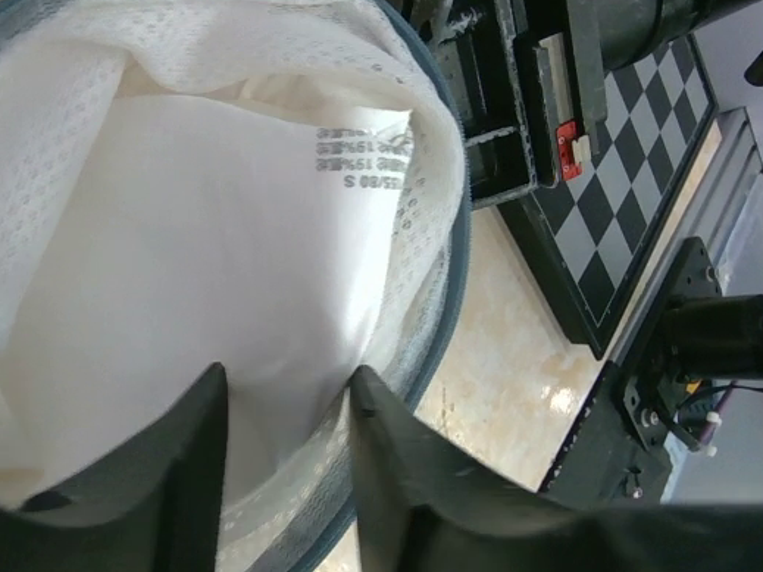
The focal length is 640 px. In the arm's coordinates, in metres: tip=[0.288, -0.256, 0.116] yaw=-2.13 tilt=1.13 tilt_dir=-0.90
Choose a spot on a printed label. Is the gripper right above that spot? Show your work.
Printed label: at (363, 152)
Spot straight below the gripper: (289, 381)
Offset right in the picture ≈ 0.001 m
Offset up in the picture ≈ 0.048 m
Picture right, in the arm's axes = (cos(yaw), sin(yaw)) = (cos(-2.13), sin(-2.13)) = (-0.531, -0.848)
Picture up, in the arm's axes = (-sin(yaw), cos(yaw)) = (0.848, -0.531)
Move = offset right × picture right + offset up × picture up = 0.001 × (-0.531, -0.848) + 0.048 × (0.848, -0.531) = (0.040, -0.026) m
Target = tip + move = (0.288, -0.256) + (0.040, -0.026) = (0.328, -0.282) m
Distance to move = √(0.040² + (-0.026)²) = 0.048 m
Lined up (within 0.02 m)? 0.048 ≥ 0.02, so no
